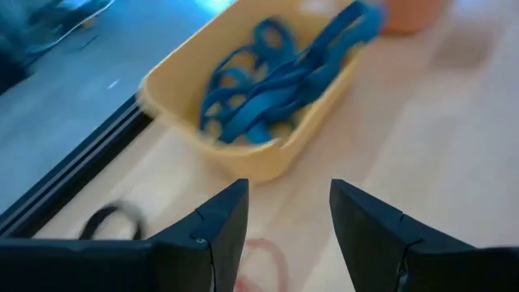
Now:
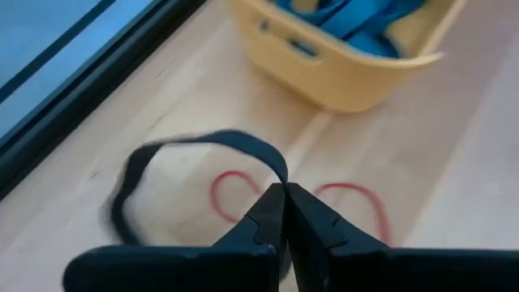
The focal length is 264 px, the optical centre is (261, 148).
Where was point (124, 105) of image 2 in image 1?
[102, 184]
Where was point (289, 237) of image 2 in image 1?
on the gripper
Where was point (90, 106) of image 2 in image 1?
[78, 186]
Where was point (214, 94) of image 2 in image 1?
[166, 172]
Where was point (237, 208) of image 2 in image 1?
hidden
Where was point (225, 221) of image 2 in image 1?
hidden
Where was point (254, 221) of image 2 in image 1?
on the gripper
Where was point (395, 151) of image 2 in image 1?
[299, 211]
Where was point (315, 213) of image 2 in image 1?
on the gripper
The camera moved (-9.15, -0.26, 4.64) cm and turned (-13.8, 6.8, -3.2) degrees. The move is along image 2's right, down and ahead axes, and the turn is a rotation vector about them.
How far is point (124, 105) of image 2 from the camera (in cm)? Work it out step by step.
Match in image 1: (102, 184)
Lens distortion: small
Corrected for the turn = (102, 184) rotated by (13.8, -6.8, 3.2) degrees = (56, 110)
Shift in x = 56 - 124 = -68 px
Pixels from centre = 56 - 261 = -205 px
Depth = (focal length · move right - pixels from centre · move ahead) / shift = (264 · (-9.15) - (-205) · 4.64) / (-68) = (-2415.6 - (-951.2)) / (-68) = -1464.4 / (-68) = 21.5 cm
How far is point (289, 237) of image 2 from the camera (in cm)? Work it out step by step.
Match in image 1: it moves with the camera, so can't triangulate
Depth ≈ 9.1 cm
